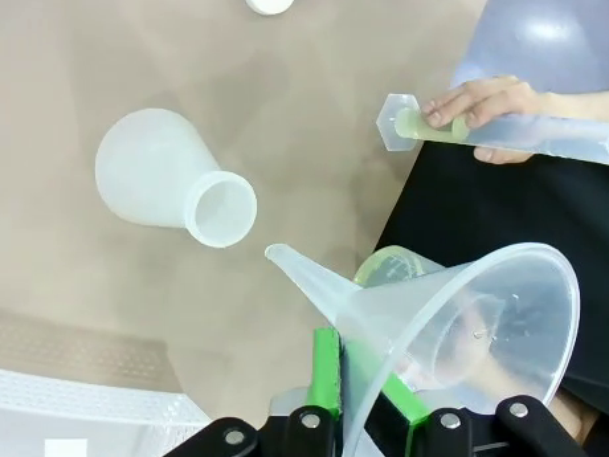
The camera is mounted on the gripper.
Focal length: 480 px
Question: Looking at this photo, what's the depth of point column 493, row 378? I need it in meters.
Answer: I'd estimate 0.154 m.

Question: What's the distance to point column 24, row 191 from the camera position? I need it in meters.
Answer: Somewhere near 0.363 m.

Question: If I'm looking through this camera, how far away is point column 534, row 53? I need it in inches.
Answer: I'd estimate 90.7 in.

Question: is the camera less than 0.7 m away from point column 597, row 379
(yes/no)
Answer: yes

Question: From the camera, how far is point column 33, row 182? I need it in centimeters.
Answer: It's 36.6 cm away.

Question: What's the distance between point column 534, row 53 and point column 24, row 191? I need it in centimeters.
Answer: I'd say 262.5 cm.

